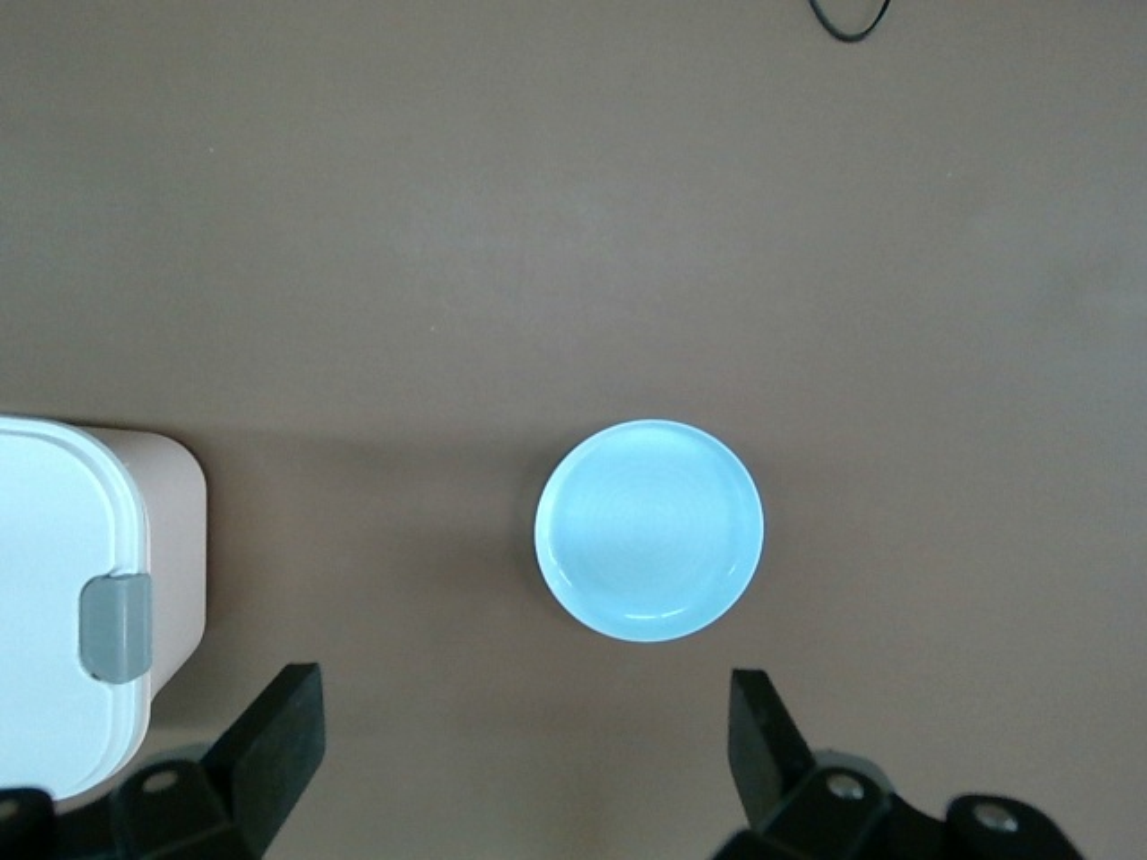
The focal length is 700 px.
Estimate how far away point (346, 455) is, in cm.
56.0
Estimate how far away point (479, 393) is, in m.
0.558
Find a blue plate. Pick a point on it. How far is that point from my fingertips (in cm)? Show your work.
Where the fingertips would meet: at (532, 685), depth ≈ 16.4 cm
Blue plate: at (651, 515), depth ≈ 57.1 cm
Ahead = object depth - fingertip depth = 57.1 - 16.4 = 40.7 cm
Right of the fingertips ≈ 7.1 cm
Down from the fingertips ≈ 0.8 cm
Distance = √(ahead² + right² + down²) = √(40.7² + 7.1² + 0.8²) = 41.3 cm
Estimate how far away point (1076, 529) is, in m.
0.594
